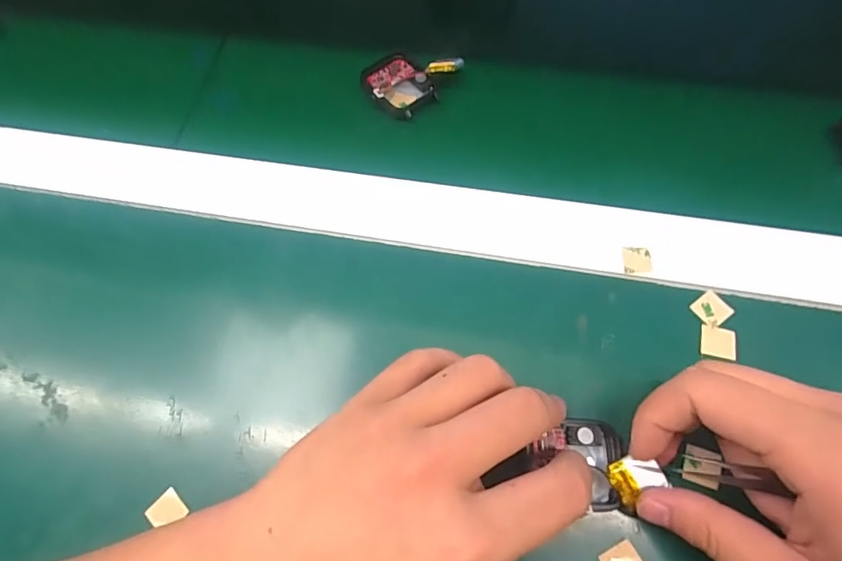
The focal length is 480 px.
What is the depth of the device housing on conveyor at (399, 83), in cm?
30.2
